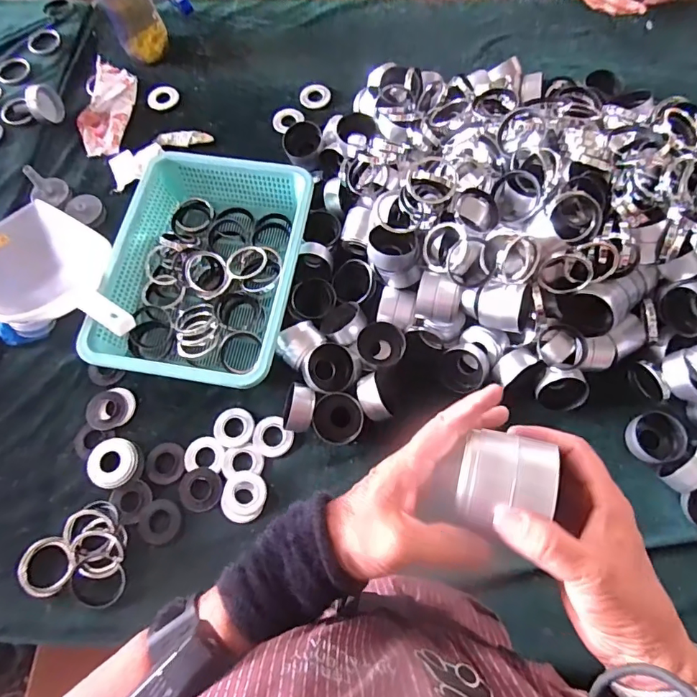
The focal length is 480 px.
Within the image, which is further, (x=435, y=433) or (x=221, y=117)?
(x=221, y=117)

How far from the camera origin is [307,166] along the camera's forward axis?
83.8 cm

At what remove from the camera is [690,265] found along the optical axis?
25.01 inches

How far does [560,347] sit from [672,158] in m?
0.269

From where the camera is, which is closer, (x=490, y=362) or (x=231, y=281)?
(x=490, y=362)

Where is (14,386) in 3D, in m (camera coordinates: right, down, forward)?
(-0.518, 0.059, 0.745)

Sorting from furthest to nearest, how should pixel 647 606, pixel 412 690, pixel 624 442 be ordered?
pixel 624 442, pixel 647 606, pixel 412 690

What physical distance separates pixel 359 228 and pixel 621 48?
0.652m

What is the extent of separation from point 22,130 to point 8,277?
0.291 metres

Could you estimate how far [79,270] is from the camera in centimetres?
72.9

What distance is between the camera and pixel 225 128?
89.5cm

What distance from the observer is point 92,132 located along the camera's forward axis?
0.885m

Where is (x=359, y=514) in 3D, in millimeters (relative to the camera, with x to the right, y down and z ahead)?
(7, 102, 296)

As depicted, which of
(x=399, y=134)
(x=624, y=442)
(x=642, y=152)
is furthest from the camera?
(x=399, y=134)

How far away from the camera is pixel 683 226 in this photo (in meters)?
0.608

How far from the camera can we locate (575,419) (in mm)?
714

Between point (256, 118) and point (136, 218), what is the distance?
1.079 feet

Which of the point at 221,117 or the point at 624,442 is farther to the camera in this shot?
the point at 221,117

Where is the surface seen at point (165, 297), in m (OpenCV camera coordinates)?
(-0.299, -0.083, 0.787)

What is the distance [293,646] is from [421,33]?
1047 millimetres

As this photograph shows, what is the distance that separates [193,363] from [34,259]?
0.356m

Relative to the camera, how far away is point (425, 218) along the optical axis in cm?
66.2

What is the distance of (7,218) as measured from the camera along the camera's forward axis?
2.638ft
